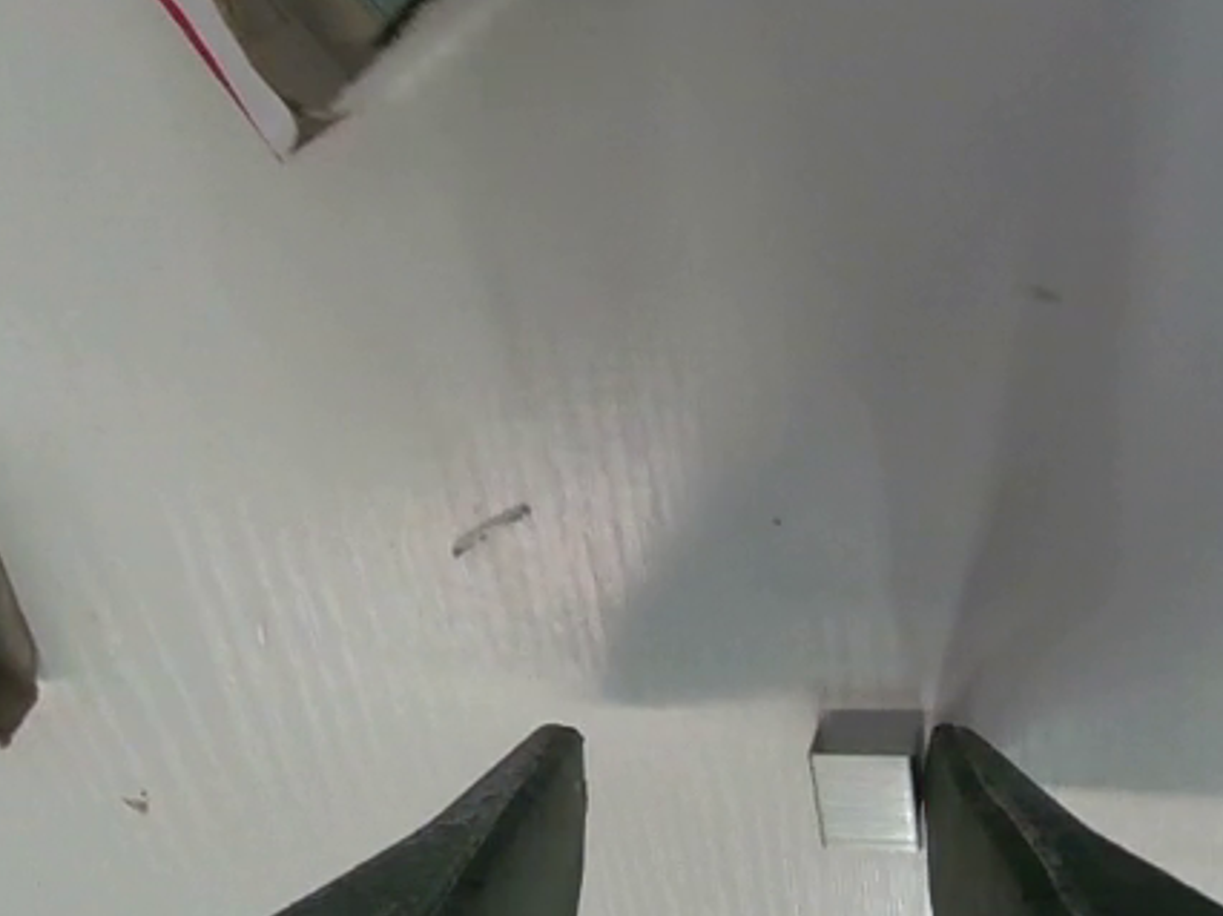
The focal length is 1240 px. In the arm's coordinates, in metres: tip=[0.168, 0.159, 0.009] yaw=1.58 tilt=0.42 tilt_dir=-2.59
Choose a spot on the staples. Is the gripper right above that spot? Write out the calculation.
Staples: at (865, 773)
Where the gripper would land: (763, 720)
Error right in the picture ≈ 0.013 m
Error up in the picture ≈ -0.004 m
Picture right, in the arm's axes = (cos(yaw), sin(yaw)) = (cos(1.58), sin(1.58)) = (-0.009, 1.000)
Picture up, in the arm's axes = (-sin(yaw), cos(yaw)) = (-1.000, -0.009)
Move = error right × picture right + error up × picture up = 0.013 × (-0.009, 1.000) + (-0.004) × (-1.000, -0.009) = (0.004, 0.013) m
Target = tip + move = (0.168, 0.159) + (0.004, 0.013) = (0.172, 0.172) m
Length of the move = √(0.004² + 0.013²) = 0.014 m
Lined up (within 0.02 m)? 0.014 < 0.02, so yes
